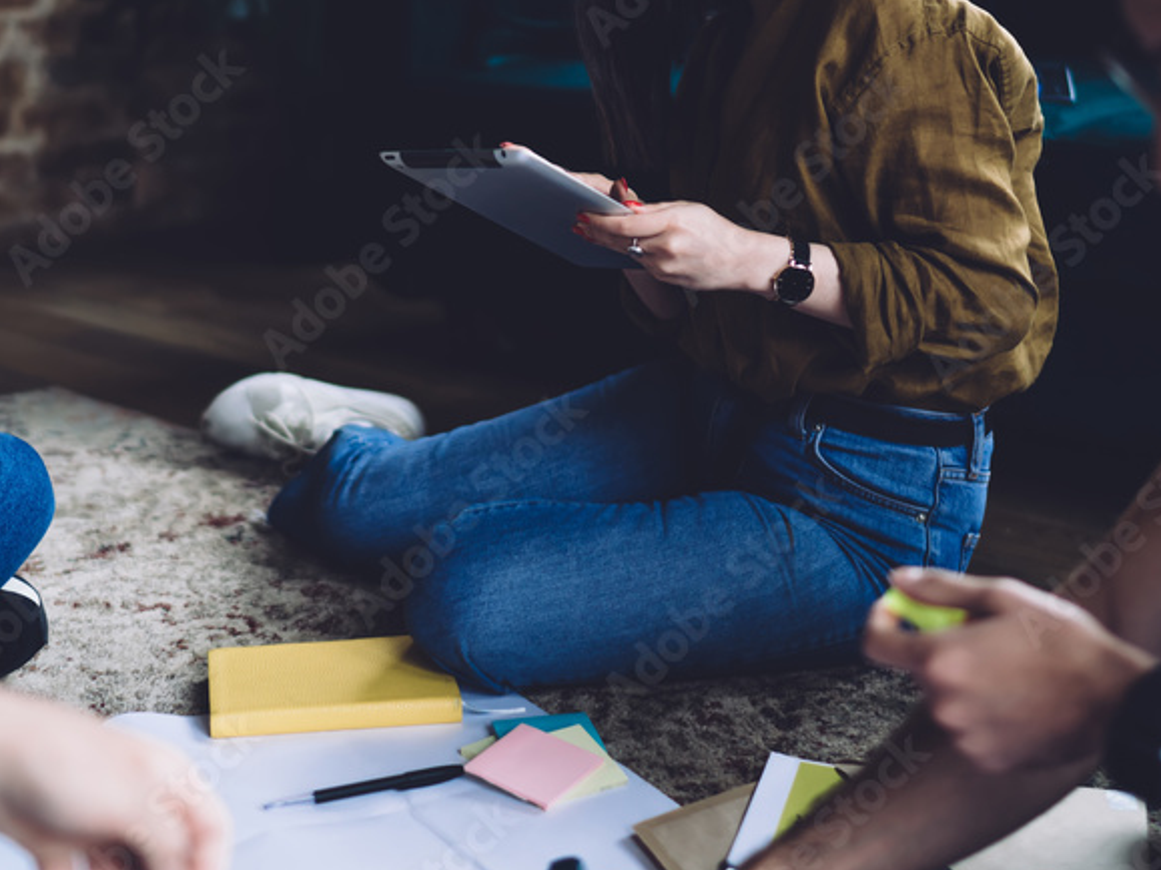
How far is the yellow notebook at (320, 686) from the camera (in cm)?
129.6
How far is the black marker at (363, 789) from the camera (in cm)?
114.1
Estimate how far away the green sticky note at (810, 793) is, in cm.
111.7
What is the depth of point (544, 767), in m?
1.154
